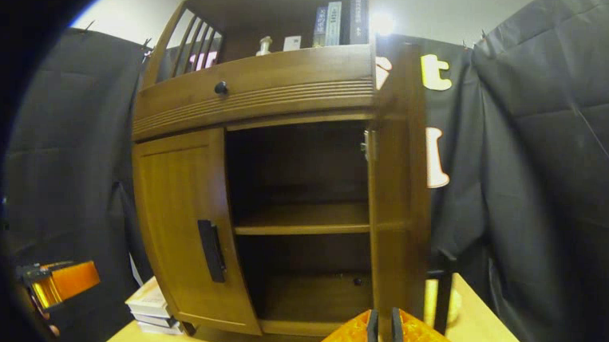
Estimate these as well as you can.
How far away from the viewer does pixel (537, 155) sit? Reply in plain English.

The depth is 597 mm.

How far is pixel (472, 115) from where the picture was taken? Reply in plain English.

Approximately 969 mm.

At what distance from the camera does pixel (338, 287) appear? Reply in plain English.

I'd say 711 mm.

the depth at pixel (446, 163)? Reply in plain English.

About 998 mm.

If I drew a straight line from pixel (446, 163) to pixel (472, 115), how long would it be? Reply in plain English.

approx 292 mm

How distant is pixel (506, 214) from pixel (433, 227)? Reply in plain English.

Estimated: 337 mm.

Which one is farther, camera-wise: pixel (506, 214) or pixel (458, 54)? Reply in plain English.

Pixel (458, 54), by depth.

